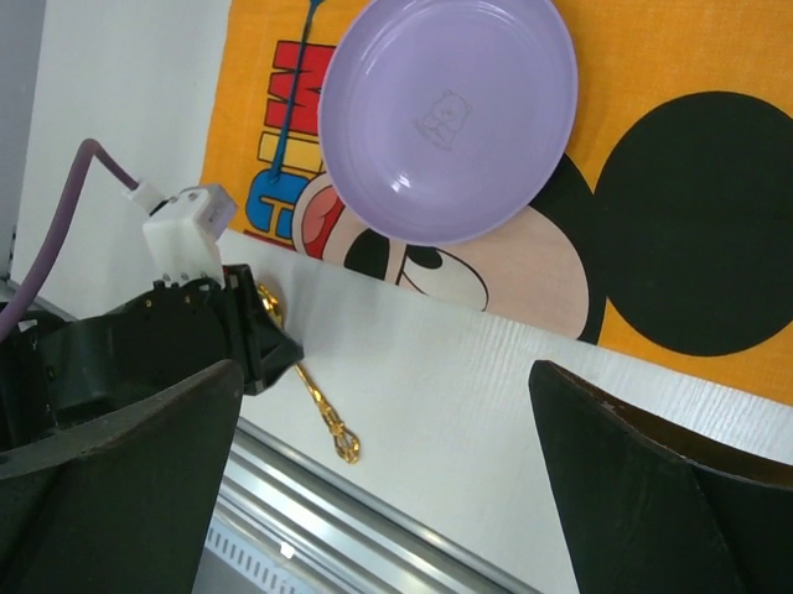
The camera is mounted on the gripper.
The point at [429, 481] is 0.0 centimetres above the tabletop.
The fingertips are 23.3 centimetres off the tabletop.
